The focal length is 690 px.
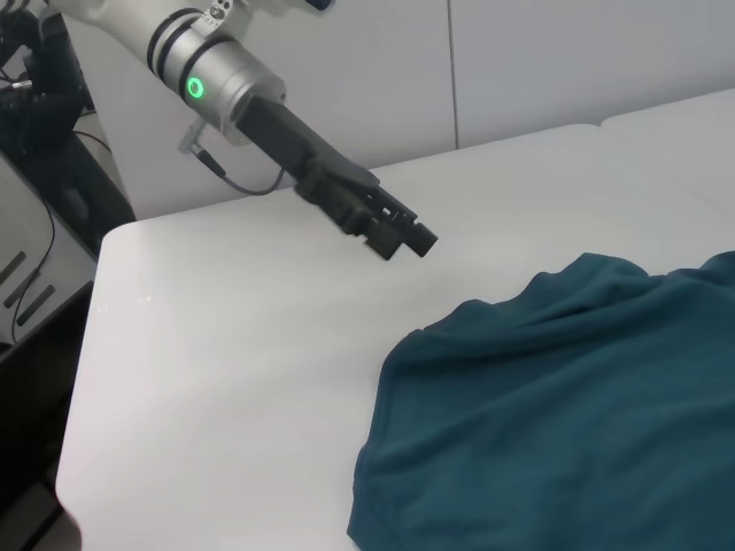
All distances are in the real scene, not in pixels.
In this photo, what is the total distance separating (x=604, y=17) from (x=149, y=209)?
58.6cm

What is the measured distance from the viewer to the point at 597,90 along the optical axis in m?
0.881

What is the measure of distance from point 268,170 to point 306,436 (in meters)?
0.437

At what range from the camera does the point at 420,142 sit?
2.846ft

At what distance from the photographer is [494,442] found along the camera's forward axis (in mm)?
463

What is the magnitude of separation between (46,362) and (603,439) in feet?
1.820

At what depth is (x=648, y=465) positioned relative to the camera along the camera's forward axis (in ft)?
1.410

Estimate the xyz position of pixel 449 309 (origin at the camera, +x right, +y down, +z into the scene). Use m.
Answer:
(0.064, 0.027, 0.590)

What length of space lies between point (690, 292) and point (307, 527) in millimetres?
343

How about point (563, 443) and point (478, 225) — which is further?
point (478, 225)

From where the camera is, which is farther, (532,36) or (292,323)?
(532,36)

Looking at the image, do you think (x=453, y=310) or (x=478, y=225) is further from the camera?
(x=478, y=225)

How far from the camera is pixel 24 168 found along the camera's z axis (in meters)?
1.596

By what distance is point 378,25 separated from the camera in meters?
0.783

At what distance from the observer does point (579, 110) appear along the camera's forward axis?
2.921 feet

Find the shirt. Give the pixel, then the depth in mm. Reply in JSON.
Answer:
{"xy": [551, 425], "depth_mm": 468}

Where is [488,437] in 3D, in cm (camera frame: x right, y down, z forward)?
(7.7, 10.8, 46.8)

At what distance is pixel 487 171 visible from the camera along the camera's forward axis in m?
0.797
